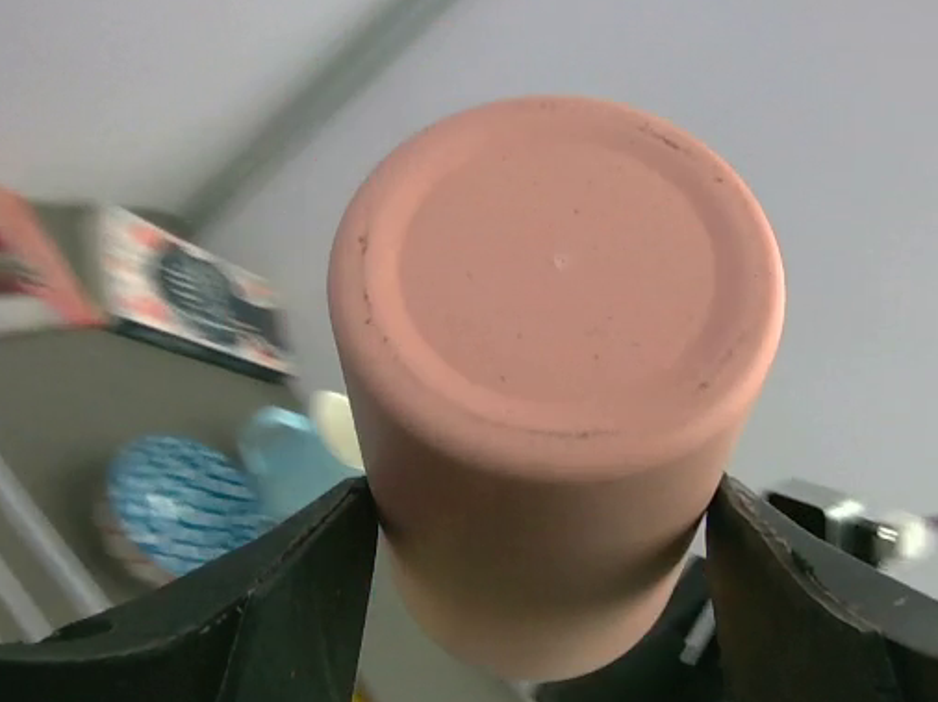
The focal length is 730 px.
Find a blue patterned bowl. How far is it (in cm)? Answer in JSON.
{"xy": [180, 508], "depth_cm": 50.7}
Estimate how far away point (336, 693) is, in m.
0.113
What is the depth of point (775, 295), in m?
0.096
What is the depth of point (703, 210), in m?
0.100
